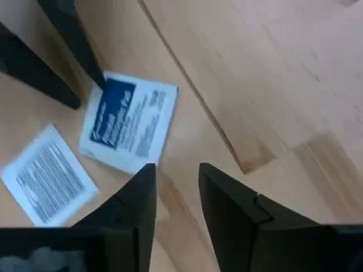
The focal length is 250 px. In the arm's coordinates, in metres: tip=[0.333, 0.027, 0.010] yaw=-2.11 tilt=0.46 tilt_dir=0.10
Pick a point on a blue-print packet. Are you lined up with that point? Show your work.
Blue-print packet: at (129, 120)
Where the gripper would land: (190, 171)
Gap right in the picture ~ -0.033 m
Gap up in the picture ~ 0.027 m
Picture right, in the arm's axes = (cos(yaw), sin(yaw)) = (cos(-2.11), sin(-2.11)) = (-0.513, -0.858)
Picture up, in the arm's axes = (-sin(yaw), cos(yaw)) = (0.858, -0.513)
Move = gap right * picture right + gap up * picture up = -0.033 * (-0.513, -0.858) + 0.027 * (0.858, -0.513) = (0.040, 0.014) m
New position = tip + move = (0.333, 0.027) + (0.040, 0.014) = (0.373, 0.041) m
Distance to move = sqrt(0.040**2 + 0.014**2) = 0.042 m
Lined up (within 0.02 m)? 0.042 >= 0.02, so no
